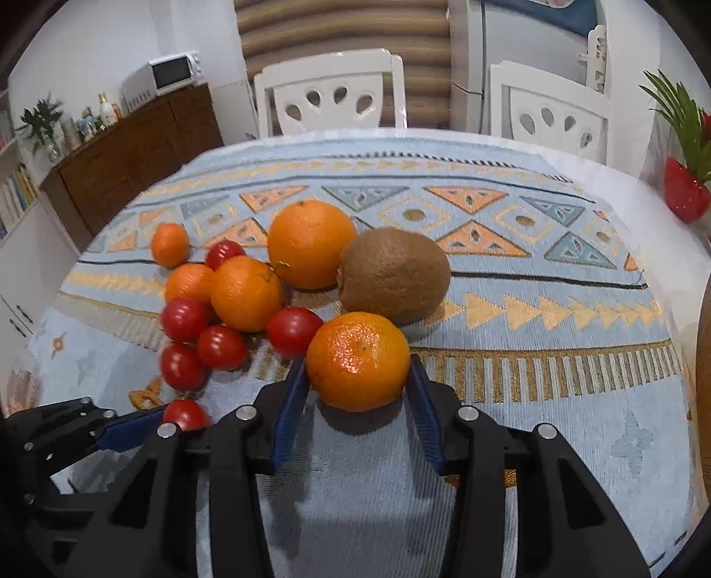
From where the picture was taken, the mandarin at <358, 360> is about 10.1 centimetres away.
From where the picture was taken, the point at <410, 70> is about 118.9 centimetres away.
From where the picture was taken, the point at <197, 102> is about 114.7 centimetres away.
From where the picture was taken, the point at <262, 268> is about 14.8 centimetres away.
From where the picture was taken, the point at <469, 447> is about 6.5 centimetres away.
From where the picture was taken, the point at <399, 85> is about 49.3 centimetres away.
